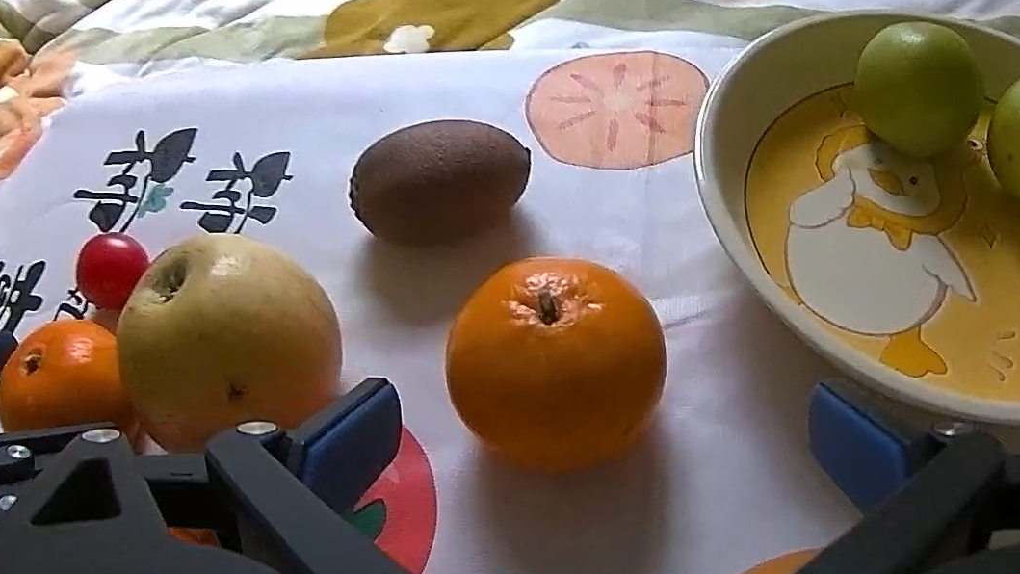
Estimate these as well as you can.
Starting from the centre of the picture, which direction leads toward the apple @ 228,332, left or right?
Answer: left
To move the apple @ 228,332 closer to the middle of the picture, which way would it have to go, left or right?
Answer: right
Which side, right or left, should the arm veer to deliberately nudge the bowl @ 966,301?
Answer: right
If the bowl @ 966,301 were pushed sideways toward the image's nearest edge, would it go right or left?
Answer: right
